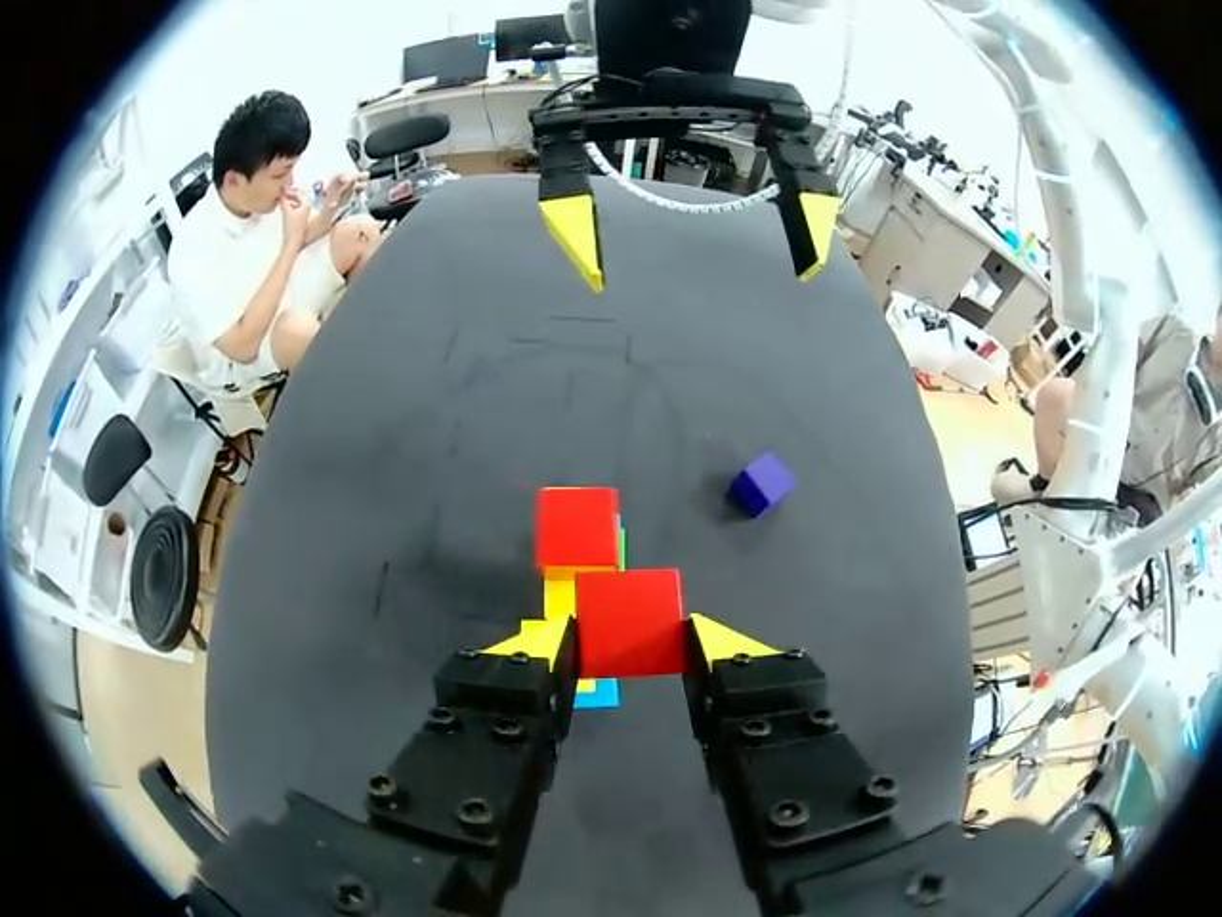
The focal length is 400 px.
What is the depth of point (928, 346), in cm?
142.2
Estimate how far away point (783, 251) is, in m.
0.471
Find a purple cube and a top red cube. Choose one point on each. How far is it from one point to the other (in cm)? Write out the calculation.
Purple cube: pixel (760, 486), depth ≈ 26.5 cm
Top red cube: pixel (575, 516), depth ≈ 15.2 cm
Difference across the image ≈ 11.0 cm
Depth difference = 26.5 - 15.2 = 11.3 cm
Straight-line distance = √(difference across the image² + depth difference²) = √(11.0² + 11.3²) = 15.8 cm
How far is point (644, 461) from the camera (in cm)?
30.0
